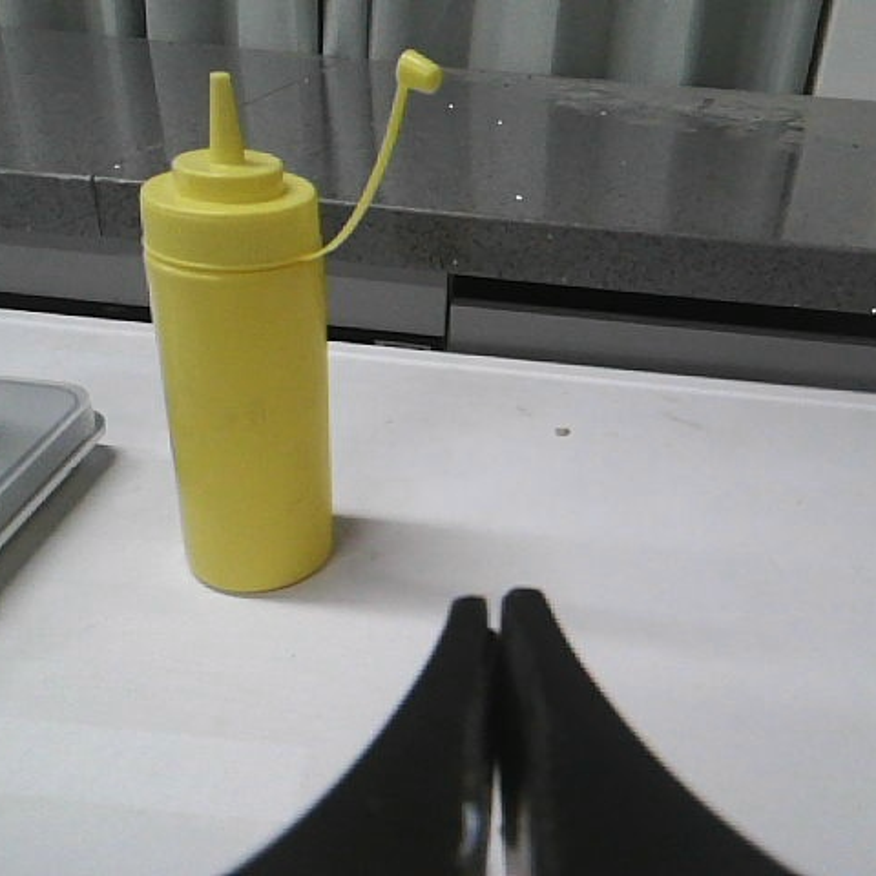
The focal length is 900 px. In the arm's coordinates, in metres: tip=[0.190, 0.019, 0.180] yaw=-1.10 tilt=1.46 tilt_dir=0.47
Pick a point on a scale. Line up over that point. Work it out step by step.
Scale: pixel (10, 438)
Where the gripper would land: below the image
Error right in the image ≈ -0.215 m
Error up in the image ≈ 0.261 m
Image right, in the arm's axes = (cos(yaw), sin(yaw)) = (cos(-1.10), sin(-1.10)) = (0.454, -0.891)
Image up, in the arm's axes = (-sin(yaw), cos(yaw)) = (0.891, 0.454)
Move = error right × image right + error up × image up = -0.215 × (0.454, -0.891) + 0.261 × (0.891, 0.454) = (0.135, 0.310) m
Goal = tip + move = (0.190, 0.019) + (0.135, 0.310) = (0.325, 0.329) m
Distance to move = √(0.135² + 0.310²) = 0.338 m
Lined up already (within 0.02 m)? 0.338 ≥ 0.02, so no
